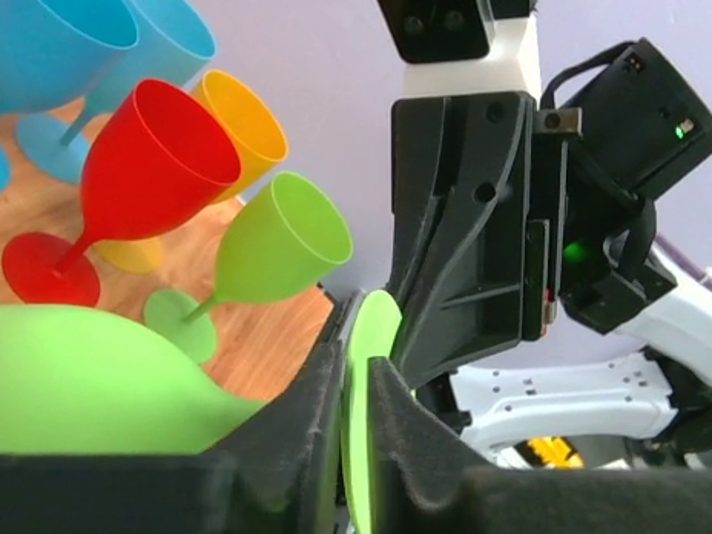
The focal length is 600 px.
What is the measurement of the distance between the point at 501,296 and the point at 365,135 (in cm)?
51.5

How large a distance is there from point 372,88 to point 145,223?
15.54 inches

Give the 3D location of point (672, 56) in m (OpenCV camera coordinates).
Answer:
(0.325, -0.216, 0.617)

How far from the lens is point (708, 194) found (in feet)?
2.205

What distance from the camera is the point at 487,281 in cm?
24.5

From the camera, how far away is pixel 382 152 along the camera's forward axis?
2.403 feet

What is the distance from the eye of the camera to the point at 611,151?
29.1cm

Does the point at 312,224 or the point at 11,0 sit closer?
the point at 11,0

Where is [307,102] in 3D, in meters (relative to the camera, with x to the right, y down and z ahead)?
(-0.058, -0.197, 0.725)

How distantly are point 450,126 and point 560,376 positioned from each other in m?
0.341

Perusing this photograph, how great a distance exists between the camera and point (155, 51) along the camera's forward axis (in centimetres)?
43.1

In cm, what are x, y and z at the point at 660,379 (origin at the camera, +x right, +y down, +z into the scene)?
(26.3, 9.8, 51.2)

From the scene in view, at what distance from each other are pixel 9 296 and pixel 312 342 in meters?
0.324

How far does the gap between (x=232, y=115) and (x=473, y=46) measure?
0.281 m

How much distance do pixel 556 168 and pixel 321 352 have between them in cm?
15.6

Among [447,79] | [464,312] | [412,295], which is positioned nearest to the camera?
[412,295]

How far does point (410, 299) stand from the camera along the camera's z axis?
0.206 metres

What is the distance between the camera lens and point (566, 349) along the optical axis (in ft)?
2.558

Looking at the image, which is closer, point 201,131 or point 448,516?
point 448,516

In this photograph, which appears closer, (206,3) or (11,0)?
(11,0)

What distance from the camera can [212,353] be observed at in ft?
1.731

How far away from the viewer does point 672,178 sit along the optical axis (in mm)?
301

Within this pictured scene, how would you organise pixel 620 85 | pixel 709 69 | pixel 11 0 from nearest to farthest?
pixel 620 85
pixel 11 0
pixel 709 69
